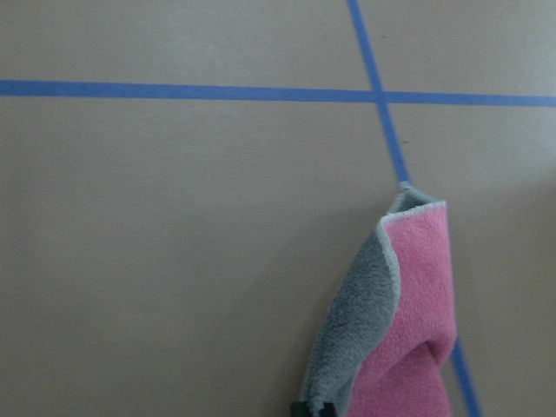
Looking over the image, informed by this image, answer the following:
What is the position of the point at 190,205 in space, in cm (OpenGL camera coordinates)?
(-5.1, 0.1, -23.2)

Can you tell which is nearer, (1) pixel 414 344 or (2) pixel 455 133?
(1) pixel 414 344

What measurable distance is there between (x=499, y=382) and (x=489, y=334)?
0.030 m

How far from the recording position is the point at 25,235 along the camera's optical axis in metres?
0.201

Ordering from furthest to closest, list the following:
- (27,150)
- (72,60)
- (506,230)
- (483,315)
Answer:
(506,230) → (483,315) → (72,60) → (27,150)

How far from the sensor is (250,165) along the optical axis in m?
0.251

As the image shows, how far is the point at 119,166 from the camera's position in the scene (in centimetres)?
22.7

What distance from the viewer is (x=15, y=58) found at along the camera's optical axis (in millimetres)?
228

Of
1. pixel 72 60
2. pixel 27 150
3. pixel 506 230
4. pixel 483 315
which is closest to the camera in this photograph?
pixel 27 150

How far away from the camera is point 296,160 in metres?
0.263

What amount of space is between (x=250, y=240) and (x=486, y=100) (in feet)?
0.792

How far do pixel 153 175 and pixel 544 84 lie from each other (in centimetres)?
35.7

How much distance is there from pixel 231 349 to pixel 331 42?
9.07 inches

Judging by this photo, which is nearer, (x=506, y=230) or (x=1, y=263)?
(x=1, y=263)

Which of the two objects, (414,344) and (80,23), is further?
(80,23)

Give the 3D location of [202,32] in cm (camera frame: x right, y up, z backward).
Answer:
(-5.2, 11.9, -27.2)

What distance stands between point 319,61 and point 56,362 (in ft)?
0.818

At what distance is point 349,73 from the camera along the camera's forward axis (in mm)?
300

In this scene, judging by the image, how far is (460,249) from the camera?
27.9 centimetres

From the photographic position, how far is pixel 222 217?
235 millimetres

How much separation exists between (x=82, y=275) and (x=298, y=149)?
14.7 cm

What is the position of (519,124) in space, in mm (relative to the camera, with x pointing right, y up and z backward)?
(203, 70, -339)

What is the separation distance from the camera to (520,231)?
0.987 ft
